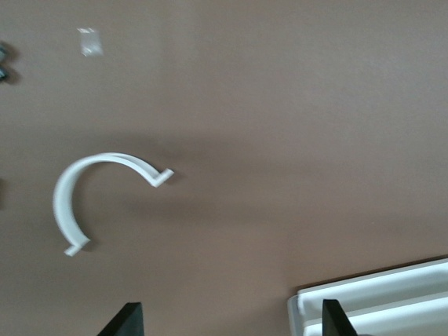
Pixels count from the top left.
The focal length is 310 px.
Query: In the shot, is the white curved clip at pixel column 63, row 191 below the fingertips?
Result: no
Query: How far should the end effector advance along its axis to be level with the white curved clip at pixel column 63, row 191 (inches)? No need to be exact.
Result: 10 inches
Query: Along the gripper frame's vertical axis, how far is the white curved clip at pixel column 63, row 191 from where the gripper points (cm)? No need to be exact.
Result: 4 centimeters up
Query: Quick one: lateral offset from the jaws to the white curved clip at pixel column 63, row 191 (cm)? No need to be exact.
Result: 26 centimeters left
